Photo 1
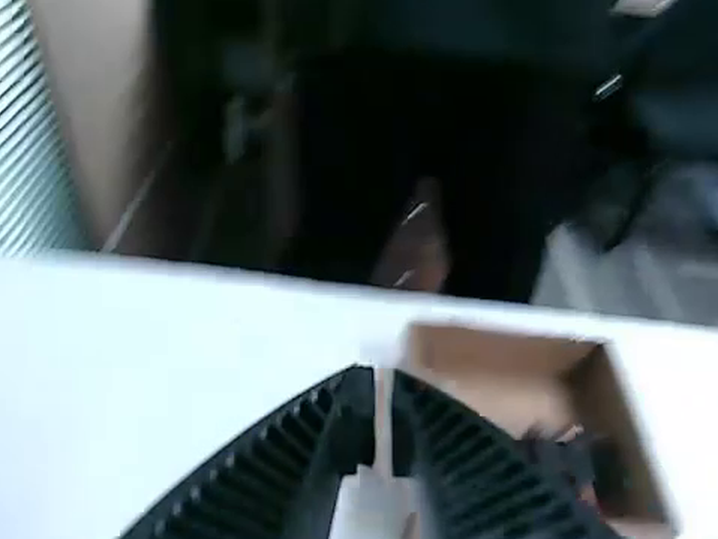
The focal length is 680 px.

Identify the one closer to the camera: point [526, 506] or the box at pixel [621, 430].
Point [526, 506]

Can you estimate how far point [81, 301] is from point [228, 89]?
Around 52.9 in

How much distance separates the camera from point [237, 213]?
Around 64.3 in

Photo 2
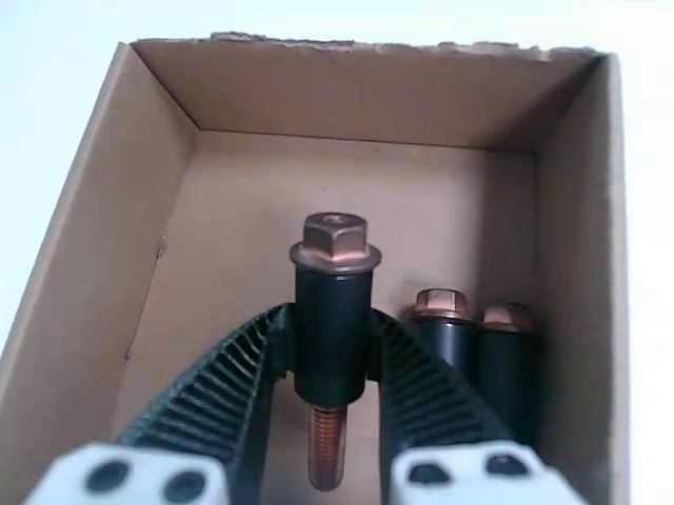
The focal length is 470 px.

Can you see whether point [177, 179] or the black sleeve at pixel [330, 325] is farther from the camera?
Point [177, 179]

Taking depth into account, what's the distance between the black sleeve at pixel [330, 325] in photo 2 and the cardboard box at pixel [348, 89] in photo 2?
Around 3.5 in

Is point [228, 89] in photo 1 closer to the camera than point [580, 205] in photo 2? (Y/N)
N

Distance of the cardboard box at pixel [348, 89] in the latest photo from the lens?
Around 6.6 in

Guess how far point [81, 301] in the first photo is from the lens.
Around 19.4 in

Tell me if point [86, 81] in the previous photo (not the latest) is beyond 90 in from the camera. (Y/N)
N

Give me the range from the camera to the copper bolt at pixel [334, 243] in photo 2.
Around 4.4 in

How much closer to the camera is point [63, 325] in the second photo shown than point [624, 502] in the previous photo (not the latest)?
10.0 in

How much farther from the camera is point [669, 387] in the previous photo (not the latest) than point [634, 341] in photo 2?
12.9 in

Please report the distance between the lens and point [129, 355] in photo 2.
Around 7.1 in

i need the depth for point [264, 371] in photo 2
Around 4.3 in

